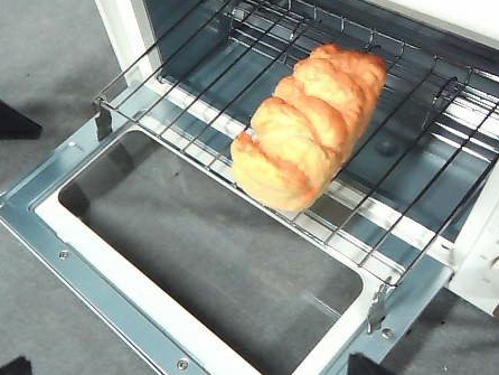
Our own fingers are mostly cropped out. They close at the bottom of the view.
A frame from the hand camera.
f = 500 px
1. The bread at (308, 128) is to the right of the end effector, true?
Yes
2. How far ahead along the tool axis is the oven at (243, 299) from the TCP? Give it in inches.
~8.8 inches
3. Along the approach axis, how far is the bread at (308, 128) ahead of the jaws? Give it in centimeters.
~17.3 centimeters
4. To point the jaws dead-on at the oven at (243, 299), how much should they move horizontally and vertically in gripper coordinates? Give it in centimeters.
3.9 centimeters to the right; 9.4 centimeters down
